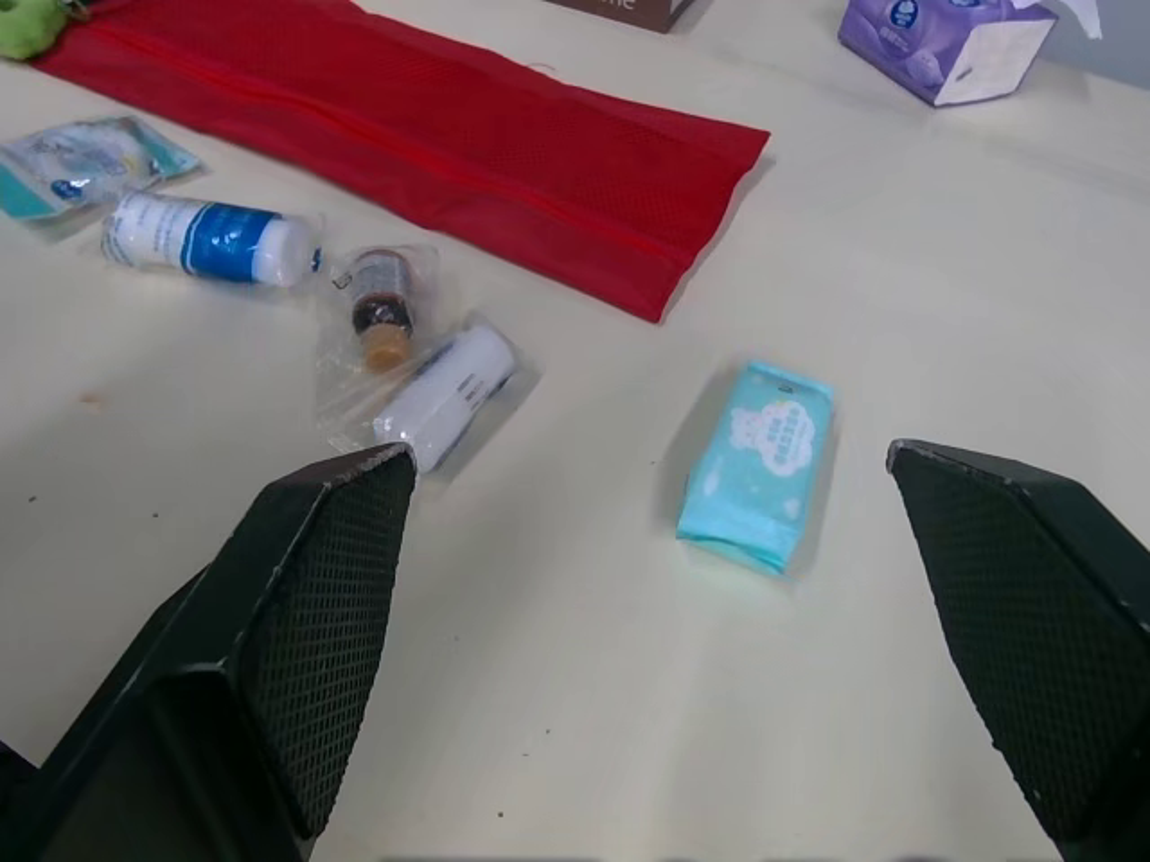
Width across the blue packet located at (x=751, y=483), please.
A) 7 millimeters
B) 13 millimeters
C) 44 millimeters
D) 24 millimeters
C)
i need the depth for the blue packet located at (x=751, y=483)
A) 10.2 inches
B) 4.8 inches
A)
